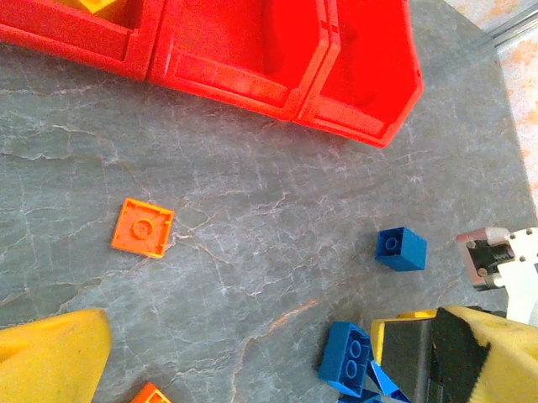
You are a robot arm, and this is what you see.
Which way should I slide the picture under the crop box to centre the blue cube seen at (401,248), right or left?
Left
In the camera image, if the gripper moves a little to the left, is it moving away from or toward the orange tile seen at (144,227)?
Toward
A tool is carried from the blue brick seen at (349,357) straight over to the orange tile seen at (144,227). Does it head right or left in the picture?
Left
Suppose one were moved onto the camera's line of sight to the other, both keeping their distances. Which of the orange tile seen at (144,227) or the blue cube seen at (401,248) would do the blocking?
The orange tile
